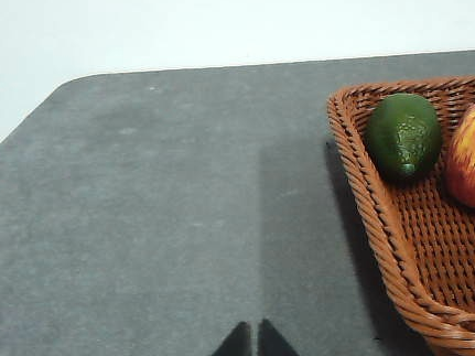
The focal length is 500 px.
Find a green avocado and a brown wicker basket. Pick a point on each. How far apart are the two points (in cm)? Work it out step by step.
Green avocado: at (403, 133), depth ≈ 35.6 cm
Brown wicker basket: at (412, 270), depth ≈ 22.3 cm
Gap in the image plane ≈ 9.0 cm
Depth gap = 35.6 − 22.3 = 13.3 cm
Distance = √(gap in the image plane² + depth gap²) = √(9.0² + 13.3²) = 16.1 cm
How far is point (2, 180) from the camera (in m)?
0.452
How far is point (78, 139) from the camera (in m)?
0.521
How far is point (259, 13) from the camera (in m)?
0.663
